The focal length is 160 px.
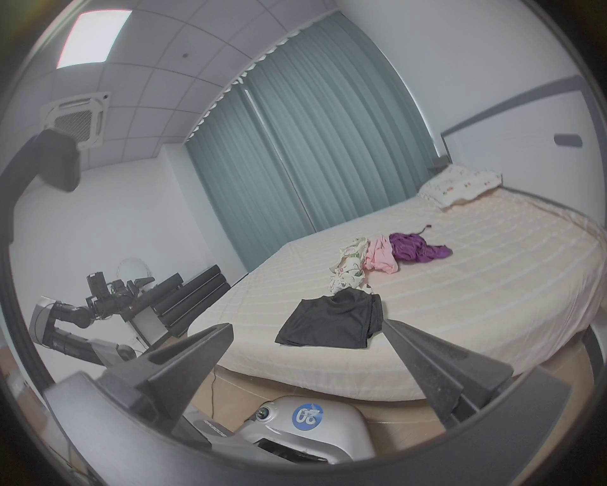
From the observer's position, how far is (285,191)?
6.961 feet

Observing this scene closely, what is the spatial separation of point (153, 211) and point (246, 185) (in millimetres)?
1627

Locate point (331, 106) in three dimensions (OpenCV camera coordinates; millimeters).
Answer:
(311, -1537, 1496)

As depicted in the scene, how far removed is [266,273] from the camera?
48.70 inches

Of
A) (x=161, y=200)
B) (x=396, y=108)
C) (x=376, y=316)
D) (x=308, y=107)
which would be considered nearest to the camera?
(x=376, y=316)

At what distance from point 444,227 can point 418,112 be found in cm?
153.2

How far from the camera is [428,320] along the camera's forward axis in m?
0.31

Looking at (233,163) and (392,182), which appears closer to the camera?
(392,182)

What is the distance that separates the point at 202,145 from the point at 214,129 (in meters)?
0.40

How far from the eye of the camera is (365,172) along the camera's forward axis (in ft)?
5.51

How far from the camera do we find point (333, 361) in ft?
1.19

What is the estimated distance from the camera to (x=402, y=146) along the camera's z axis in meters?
1.43

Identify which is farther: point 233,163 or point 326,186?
point 233,163

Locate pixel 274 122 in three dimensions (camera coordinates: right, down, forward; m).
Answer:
(-0.366, -1.543, 1.787)

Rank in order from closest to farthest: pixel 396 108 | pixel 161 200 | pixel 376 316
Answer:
pixel 376 316, pixel 396 108, pixel 161 200

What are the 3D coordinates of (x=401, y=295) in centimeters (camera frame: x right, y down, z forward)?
(29.4, 15.4, 43.4)

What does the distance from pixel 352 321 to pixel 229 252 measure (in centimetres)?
282.4

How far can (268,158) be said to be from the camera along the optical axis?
6.611 feet

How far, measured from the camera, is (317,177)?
1905 millimetres

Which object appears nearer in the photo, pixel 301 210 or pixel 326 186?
pixel 326 186

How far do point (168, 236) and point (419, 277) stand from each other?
309.4 centimetres

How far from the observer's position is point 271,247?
8.560ft

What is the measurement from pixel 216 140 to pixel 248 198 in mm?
1135
